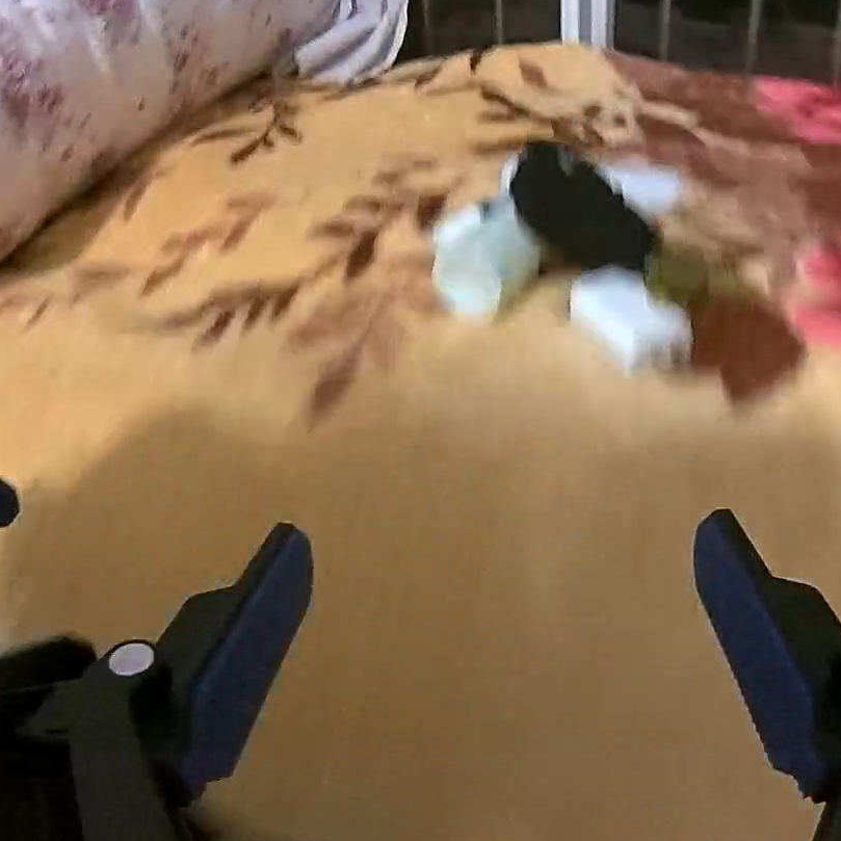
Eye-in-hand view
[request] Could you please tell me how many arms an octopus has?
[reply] An octopus has eight arms.
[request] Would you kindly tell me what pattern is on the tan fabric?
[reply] Brown leafy branches
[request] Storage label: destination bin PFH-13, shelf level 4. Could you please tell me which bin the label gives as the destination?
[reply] The label gives bin PFH-13 as the destination.
[request] Measure the width of the object at (581,209) from the image. I need it in centimetres. Just the number.
[reply] 4.9
[request] From the image, estimate how long the object at (581,209) really is. I need it in centimetres. Just the number.
[reply] 8.5
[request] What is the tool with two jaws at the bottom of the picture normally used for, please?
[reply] It is normally used for grasping and picking up objects.
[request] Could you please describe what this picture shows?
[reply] A gripper with two dark blue-padded jaws is held over a tan bed-like surface with a brown leafy design, where a blurry cluster of white, black, green and reddish-brown items lies near a pale patterned cushion or bolster.
